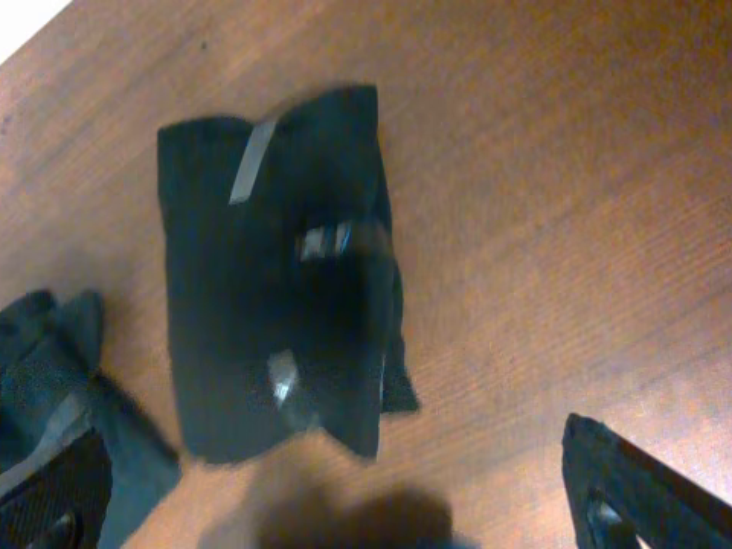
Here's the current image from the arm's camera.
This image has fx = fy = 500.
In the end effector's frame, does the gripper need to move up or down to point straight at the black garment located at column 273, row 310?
Down
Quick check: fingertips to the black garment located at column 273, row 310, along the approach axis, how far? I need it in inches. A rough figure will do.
5 inches
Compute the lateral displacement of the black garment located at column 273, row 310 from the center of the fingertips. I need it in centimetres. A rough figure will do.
Left by 2 centimetres
